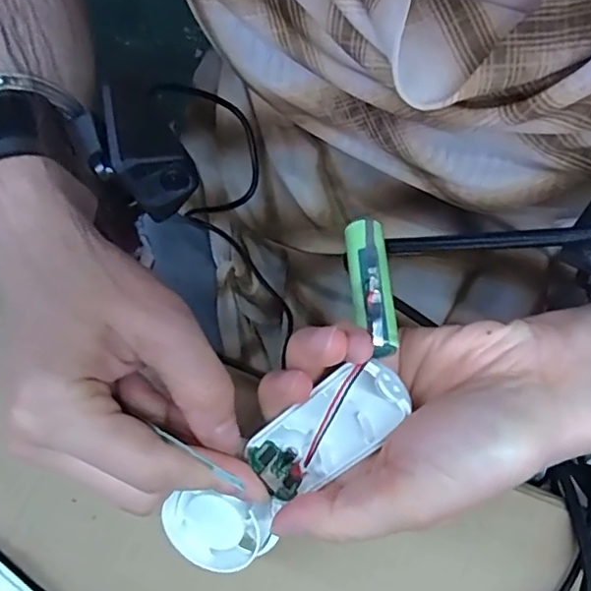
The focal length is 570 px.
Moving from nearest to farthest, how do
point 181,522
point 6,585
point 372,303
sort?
point 372,303 → point 181,522 → point 6,585

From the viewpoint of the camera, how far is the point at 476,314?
1.253ft

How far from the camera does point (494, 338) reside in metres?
0.186

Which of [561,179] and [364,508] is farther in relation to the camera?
[561,179]

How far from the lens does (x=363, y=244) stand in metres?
0.204

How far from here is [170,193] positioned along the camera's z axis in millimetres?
254

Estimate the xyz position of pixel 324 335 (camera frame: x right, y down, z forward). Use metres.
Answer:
(0.009, 0.013, 0.177)

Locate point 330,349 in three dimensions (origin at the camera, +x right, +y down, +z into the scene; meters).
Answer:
(0.011, 0.017, 0.176)

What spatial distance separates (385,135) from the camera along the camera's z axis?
9.93 inches

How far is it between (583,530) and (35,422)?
0.228 m

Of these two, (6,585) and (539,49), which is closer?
(539,49)

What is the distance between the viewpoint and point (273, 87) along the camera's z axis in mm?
274

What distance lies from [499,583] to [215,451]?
5.82 inches

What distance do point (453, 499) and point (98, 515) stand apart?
18.1cm

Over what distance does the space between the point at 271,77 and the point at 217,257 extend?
0.671ft

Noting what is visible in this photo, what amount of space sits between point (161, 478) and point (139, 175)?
5.01 inches

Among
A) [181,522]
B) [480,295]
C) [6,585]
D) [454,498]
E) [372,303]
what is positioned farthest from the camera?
[480,295]

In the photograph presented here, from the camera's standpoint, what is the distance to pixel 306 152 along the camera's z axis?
36.5 centimetres

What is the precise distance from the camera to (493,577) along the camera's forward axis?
241 millimetres

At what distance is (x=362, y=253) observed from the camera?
202 millimetres

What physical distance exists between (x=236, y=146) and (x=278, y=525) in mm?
302

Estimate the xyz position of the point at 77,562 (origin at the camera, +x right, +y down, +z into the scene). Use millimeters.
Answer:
(-100, 123, 258)

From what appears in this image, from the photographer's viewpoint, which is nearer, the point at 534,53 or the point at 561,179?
the point at 534,53
